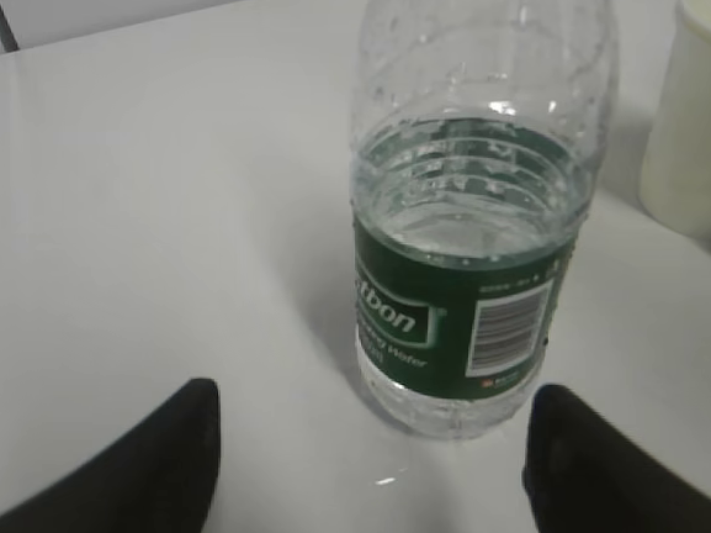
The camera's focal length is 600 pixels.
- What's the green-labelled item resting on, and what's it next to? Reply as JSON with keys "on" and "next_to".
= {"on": "white surface", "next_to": "cream cylindrical object"}
- Which is closer to where the photo was taken from, the point at (168, 233) or the bottle at (467, 221)?
= bottle at (467, 221)
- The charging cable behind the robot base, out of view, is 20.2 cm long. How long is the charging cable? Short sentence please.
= The charging cable is 20.2 cm long.
- how far is the bottle at (467, 221) from the point at (168, 233) in real life
Use inches. Number only.
= 7
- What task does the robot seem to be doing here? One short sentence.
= It seems to be lining up to grasp the clear plastic bottle.
- How far is the point at (189, 315) from me, looking through this camera in inches? Number only.
= 9
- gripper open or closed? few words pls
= Open, fingers spread apart.
